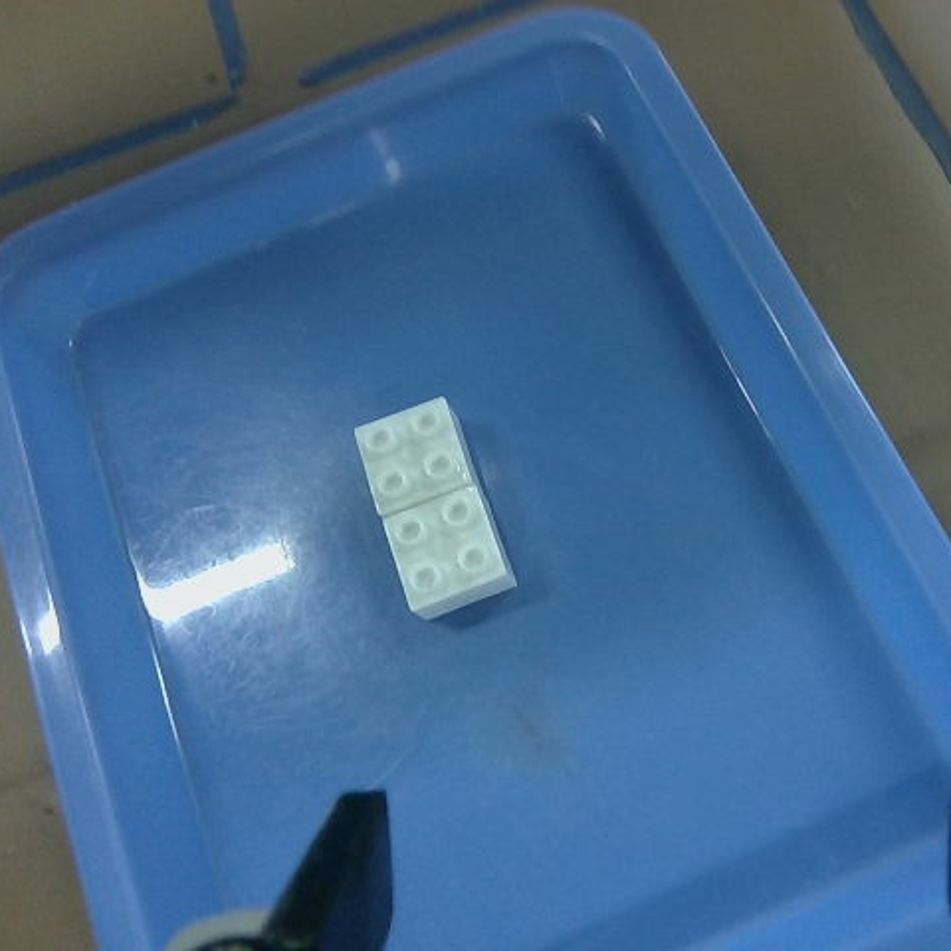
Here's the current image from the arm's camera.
Which way is the tray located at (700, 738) from the fingertips, left or right, and how far?
=> 1.9 cm right
How much should the claw move across and up or down to aim at the block located at (444, 543)?
=> 6.0 cm left / 2.6 cm up
How far ahead of the fingertips is the tray, measured along the gripper's pointing direction?
=> 11.6 cm
Would the block located at (444, 543) remain out ahead of the end effector after it moves 30 cm forward? True or false?
=> false
